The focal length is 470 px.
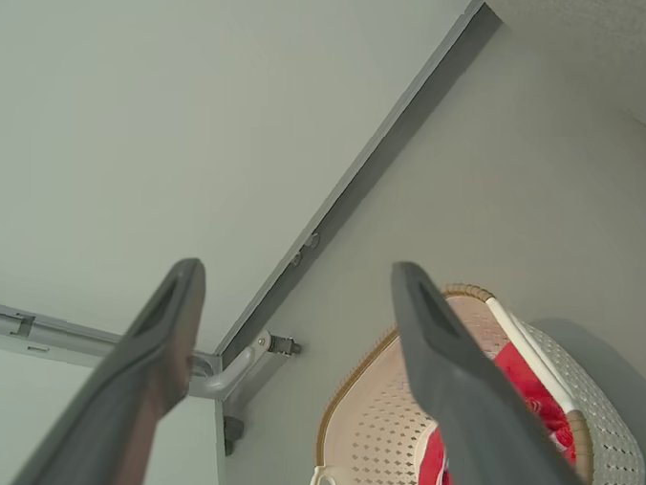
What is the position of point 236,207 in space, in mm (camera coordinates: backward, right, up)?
(-858, -161, 65)

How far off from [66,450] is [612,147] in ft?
2.036

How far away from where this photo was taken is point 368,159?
932mm

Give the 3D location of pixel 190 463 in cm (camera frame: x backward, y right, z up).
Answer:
(-85.5, -24.6, -41.2)

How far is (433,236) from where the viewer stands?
738 mm

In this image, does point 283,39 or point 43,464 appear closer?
point 43,464

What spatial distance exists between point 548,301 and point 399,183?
0.365 metres

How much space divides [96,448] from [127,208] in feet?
2.664

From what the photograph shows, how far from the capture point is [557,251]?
56.4 cm

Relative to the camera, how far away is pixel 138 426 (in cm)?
7.1

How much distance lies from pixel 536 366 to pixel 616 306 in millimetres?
197

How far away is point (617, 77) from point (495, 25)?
52.5cm

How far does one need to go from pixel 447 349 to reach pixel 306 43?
0.698 metres

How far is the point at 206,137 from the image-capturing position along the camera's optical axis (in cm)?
76.0

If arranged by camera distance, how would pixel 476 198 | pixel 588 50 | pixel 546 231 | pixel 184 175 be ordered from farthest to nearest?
pixel 184 175, pixel 476 198, pixel 546 231, pixel 588 50

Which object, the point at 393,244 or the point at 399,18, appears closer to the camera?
the point at 399,18

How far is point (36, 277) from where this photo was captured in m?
0.854

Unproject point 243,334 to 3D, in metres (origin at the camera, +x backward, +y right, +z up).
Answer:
(-1.139, -0.196, -0.226)

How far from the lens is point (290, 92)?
0.746m

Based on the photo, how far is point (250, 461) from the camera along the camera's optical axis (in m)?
0.964

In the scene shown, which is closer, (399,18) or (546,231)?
(546,231)

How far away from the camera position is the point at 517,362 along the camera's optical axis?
46.8cm

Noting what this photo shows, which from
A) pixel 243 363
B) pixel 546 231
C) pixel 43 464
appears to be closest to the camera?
pixel 43 464
